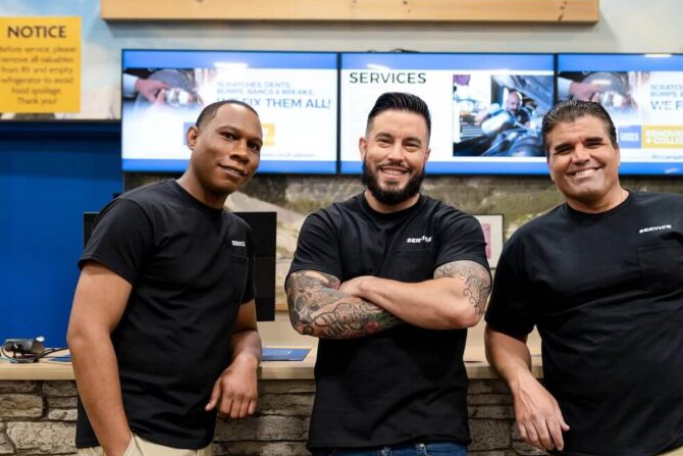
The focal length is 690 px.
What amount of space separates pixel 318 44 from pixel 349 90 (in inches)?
14.4

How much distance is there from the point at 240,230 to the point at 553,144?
877 mm

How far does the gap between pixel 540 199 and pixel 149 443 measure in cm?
313

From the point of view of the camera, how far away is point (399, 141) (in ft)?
5.62

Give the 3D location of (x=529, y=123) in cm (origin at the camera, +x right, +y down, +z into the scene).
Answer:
(116, -64, 416)

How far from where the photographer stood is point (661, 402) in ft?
5.27

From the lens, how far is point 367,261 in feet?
5.77

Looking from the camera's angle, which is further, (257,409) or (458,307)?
(257,409)

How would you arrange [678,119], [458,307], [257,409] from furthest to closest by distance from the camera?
[678,119], [257,409], [458,307]

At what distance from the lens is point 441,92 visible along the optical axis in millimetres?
4192

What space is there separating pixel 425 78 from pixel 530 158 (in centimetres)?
82

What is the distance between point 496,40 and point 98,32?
98.6 inches

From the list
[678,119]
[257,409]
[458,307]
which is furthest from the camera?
[678,119]

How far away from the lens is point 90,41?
4.41m

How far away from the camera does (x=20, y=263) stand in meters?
4.61

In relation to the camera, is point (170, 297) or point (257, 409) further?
point (257, 409)

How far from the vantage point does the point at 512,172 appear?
164 inches

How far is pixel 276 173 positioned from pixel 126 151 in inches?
36.0

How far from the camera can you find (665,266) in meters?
1.65

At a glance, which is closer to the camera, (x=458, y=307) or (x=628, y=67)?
(x=458, y=307)

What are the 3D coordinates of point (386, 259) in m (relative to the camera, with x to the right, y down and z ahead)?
(0.12, 0.08, 1.75)

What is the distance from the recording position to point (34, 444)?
217cm

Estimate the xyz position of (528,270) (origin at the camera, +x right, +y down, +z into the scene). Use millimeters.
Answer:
(484, 111, 1745)
